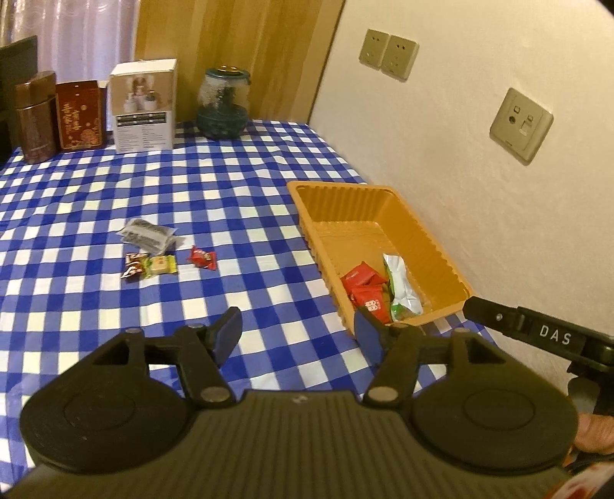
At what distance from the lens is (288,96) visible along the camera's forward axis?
29.44 inches

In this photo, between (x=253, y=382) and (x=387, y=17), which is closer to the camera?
(x=253, y=382)

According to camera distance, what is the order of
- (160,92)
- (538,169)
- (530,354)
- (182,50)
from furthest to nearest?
1. (182,50)
2. (160,92)
3. (530,354)
4. (538,169)

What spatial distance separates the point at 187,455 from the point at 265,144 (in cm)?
69.2

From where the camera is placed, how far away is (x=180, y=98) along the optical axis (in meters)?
0.621

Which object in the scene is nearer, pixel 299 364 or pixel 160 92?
pixel 299 364

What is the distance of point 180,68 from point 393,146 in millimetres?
536

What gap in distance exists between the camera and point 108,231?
1.228ft

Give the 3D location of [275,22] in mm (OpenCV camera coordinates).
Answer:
(-58, -557, 569)

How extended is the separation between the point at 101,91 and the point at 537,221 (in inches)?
32.67

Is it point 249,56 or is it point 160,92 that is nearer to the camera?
point 160,92

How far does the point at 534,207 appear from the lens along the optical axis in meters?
0.311

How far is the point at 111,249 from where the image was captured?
35.3cm

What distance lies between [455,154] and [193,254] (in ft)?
1.472

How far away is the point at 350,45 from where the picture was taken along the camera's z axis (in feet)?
1.996

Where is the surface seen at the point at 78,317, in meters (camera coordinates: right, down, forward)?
(-0.269, 0.093, 0.266)

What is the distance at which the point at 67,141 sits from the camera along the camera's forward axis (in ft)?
1.520

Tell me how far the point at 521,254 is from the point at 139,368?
0.471 metres

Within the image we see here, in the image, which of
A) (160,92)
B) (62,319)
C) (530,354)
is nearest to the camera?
(62,319)

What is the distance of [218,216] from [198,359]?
39.8 centimetres

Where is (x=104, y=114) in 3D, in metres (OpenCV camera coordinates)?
(-0.433, -0.286, 0.484)

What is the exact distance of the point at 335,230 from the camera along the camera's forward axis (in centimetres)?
49.1

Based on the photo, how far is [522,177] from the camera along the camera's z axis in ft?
1.052
